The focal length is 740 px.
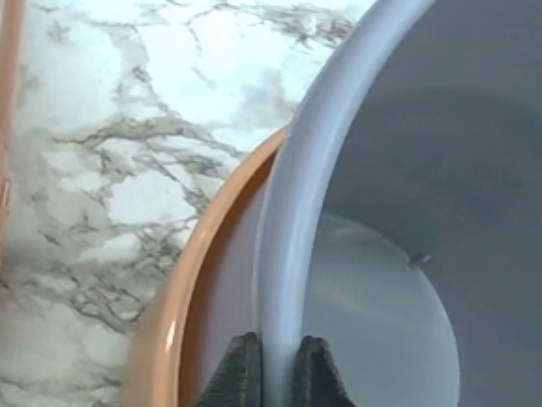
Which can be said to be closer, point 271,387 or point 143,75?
point 271,387

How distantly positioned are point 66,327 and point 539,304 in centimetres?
28.7

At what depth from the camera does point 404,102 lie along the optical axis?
25.6 cm

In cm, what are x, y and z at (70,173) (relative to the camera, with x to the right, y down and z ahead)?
(-13.1, -1.9, 49.5)

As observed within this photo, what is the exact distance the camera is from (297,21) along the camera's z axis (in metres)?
0.602

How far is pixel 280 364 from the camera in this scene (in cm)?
12.7

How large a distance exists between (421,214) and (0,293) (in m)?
0.273

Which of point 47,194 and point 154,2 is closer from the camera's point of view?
point 47,194

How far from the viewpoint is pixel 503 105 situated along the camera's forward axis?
0.266m

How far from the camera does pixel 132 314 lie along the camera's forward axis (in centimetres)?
47.5

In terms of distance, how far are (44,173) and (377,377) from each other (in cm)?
28.3

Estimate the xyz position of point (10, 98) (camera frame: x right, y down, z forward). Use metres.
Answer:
(-0.131, -0.052, 0.385)

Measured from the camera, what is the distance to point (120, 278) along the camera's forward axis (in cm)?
48.1

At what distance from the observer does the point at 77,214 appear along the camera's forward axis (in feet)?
1.596

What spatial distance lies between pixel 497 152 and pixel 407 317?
0.083m

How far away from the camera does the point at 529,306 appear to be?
31.0cm

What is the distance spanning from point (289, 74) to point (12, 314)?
27.2cm

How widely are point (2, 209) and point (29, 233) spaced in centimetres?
11.3

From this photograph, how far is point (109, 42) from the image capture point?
1.767 ft

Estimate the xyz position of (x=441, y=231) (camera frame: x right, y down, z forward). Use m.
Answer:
(0.075, 0.012, 0.317)

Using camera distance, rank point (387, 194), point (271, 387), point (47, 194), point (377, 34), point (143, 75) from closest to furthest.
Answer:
point (271, 387)
point (377, 34)
point (387, 194)
point (47, 194)
point (143, 75)

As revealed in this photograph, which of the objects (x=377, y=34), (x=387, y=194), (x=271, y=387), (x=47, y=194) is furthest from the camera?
(x=47, y=194)

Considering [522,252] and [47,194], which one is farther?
[47,194]
